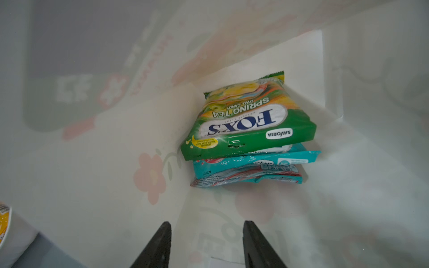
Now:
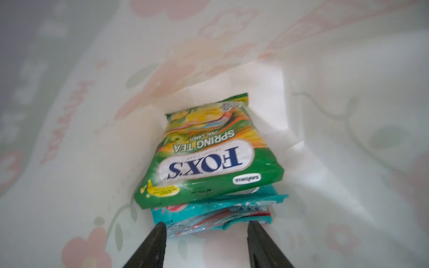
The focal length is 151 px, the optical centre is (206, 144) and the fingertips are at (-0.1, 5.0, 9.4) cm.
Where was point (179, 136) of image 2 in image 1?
[217, 106]
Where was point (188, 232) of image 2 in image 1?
[223, 182]
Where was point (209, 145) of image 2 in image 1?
[244, 110]
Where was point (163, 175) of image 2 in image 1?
[204, 133]
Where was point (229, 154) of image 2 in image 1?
[263, 116]
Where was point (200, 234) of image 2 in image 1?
[233, 188]
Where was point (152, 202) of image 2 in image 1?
[194, 153]
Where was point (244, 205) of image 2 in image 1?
[276, 164]
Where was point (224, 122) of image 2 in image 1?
[259, 92]
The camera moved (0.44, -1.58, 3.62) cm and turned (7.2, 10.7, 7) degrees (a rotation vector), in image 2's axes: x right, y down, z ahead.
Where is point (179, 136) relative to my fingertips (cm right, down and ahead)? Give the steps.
Same point in image 1: (217, 106)
Lens distortion: small, but non-square pixels can throw off triangulation
Depth by eye ~ 18.7 cm
Right of the camera = (x - centre x) * depth / focal length = (179 - 206) * 18.7 / 151 = -3.3 cm
Down from the camera = (y - centre y) * depth / focal length = (136 - 144) * 18.7 / 151 = -1.0 cm
Offset = (right, down, depth) - fingertips = (-3.3, -1.0, 18.7) - (-0.1, 5.0, 9.4) = (-3.2, -6.0, 9.3) cm
Between the fingers? no
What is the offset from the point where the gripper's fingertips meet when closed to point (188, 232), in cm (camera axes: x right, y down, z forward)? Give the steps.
Same point in image 1: (223, 182)
Lens distortion: small, but non-square pixels can throw off triangulation
Depth by eye ~ 15.6 cm
Right of the camera ~ -1.9 cm
Down from the camera ~ 8.5 cm
Offset = (right, down, depth) - fingertips = (-1.9, 8.5, 15.6) - (-0.1, 5.0, 9.4) = (-1.8, 3.5, 6.2) cm
Between the fingers? no
